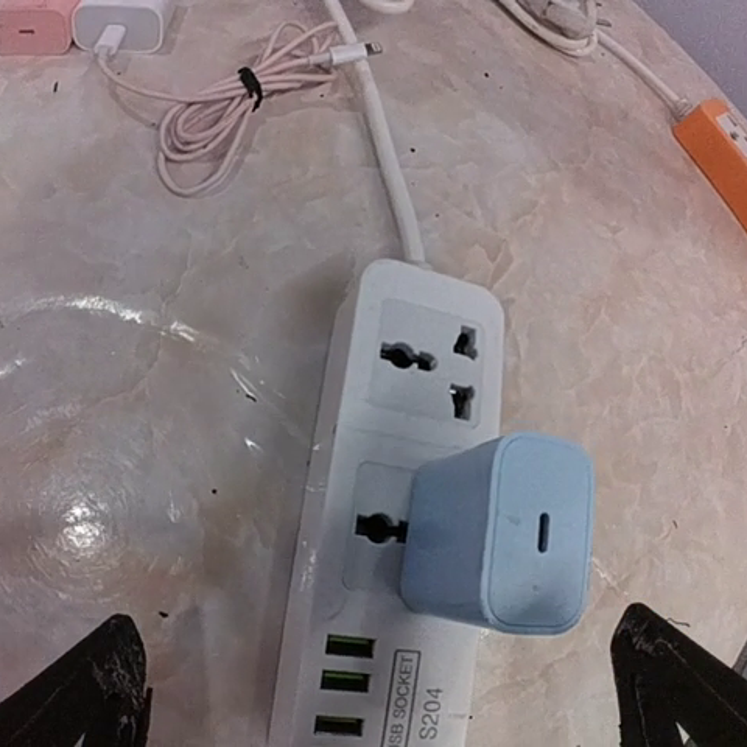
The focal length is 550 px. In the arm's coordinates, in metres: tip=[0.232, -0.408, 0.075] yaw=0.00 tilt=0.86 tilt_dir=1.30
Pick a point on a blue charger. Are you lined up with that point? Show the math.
Blue charger: pixel (501, 534)
Going straight down, the gripper lands at: (333, 629)
Offset right in the image ≈ 0.024 m
Offset up in the image ≈ 0.021 m
Image right, in the arm's axes = (cos(yaw), sin(yaw)) = (cos(0.00), sin(0.00)) = (1.000, 0.000)
Image up, in the arm's axes = (-sin(yaw), cos(yaw)) = (0.000, 1.000)
Move = offset right * image right + offset up * image up = 0.024 * (1.000, 0.000) + 0.021 * (0.000, 1.000) = (0.024, 0.021) m
Goal = tip + move = (0.232, -0.408) + (0.024, 0.021) = (0.256, -0.387) m
Length of the move = sqrt(0.024^2 + 0.021^2) = 0.032 m
Lined up (within 0.02 m)? 0.032 >= 0.02, so no
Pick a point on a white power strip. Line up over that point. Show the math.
White power strip: pixel (408, 350)
Going straight down, the gripper lands at: (333, 629)
Offset right in the image ≈ 0.022 m
Offset up in the image ≈ 0.076 m
Image right, in the arm's axes = (cos(yaw), sin(yaw)) = (cos(0.00), sin(0.00)) = (1.000, 0.000)
Image up, in the arm's axes = (-sin(yaw), cos(yaw)) = (0.000, 1.000)
Move = offset right * image right + offset up * image up = 0.022 * (1.000, 0.000) + 0.076 * (0.000, 1.000) = (0.022, 0.076) m
Goal = tip + move = (0.232, -0.408) + (0.022, 0.076) = (0.254, -0.332) m
Length of the move = sqrt(0.022^2 + 0.076^2) = 0.079 m
Already lined up (within 0.02 m)? 0.079 >= 0.02, so no
